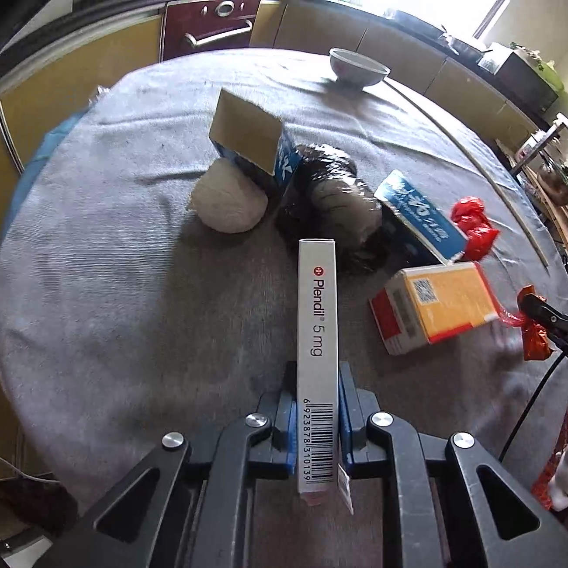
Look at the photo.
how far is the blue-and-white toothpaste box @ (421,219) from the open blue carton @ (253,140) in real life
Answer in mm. approximately 134 mm
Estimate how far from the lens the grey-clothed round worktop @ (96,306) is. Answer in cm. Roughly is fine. approximately 13 cm
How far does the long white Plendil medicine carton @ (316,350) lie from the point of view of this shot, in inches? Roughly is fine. approximately 4 in
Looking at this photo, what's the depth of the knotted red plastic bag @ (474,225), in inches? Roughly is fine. approximately 9 in
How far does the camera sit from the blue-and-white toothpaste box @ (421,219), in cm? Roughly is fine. approximately 19 cm
